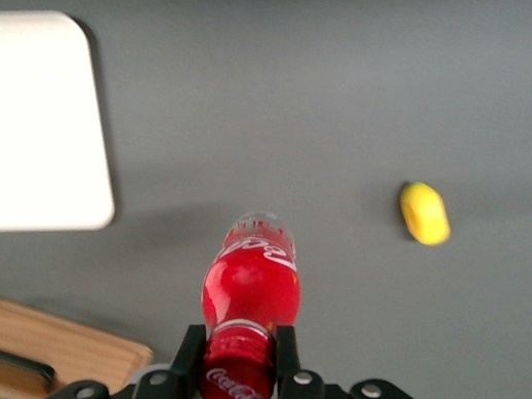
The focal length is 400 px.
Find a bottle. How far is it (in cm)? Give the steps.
Pixel: (250, 284)
Edges: (204, 316), (296, 316)
Size in the image = 296 - 204 = 92 px
Physical size: about 4.1 cm
Distance from the camera = focal length * physical size / size in the image = 400 * 4.1 / 92 = 17.8 cm
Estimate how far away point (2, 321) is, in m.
0.548
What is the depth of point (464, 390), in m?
0.643
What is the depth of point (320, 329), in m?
0.600
